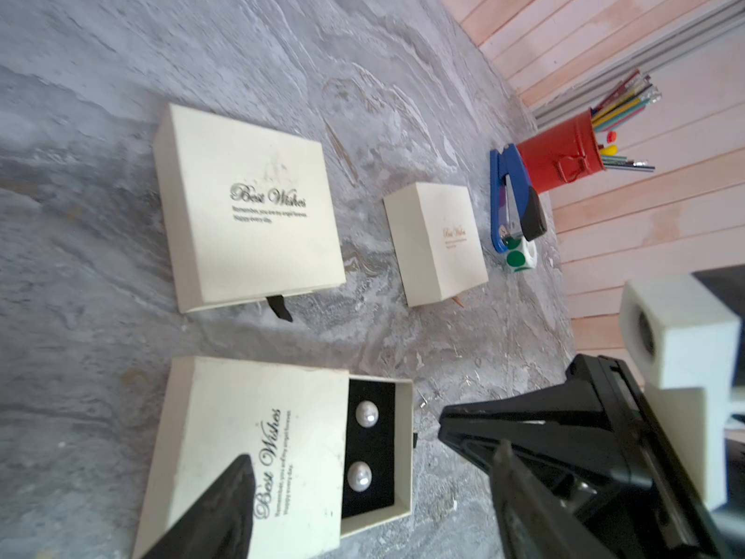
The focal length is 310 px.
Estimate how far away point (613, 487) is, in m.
0.135
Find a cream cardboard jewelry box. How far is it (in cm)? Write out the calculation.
Location: (245, 195)
Edges: (234, 120), (262, 298)
Apparent size = sqrt((262 - 234)^2 + (298 - 120)^2) = 180 px
True size: about 7.9 cm
Depth = focal length * true size / apparent size = 310 * 7.9 / 180 = 13.6 cm
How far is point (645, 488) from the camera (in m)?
0.132
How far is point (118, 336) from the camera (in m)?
0.133
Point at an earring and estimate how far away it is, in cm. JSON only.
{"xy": [367, 410], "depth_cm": 18.6}
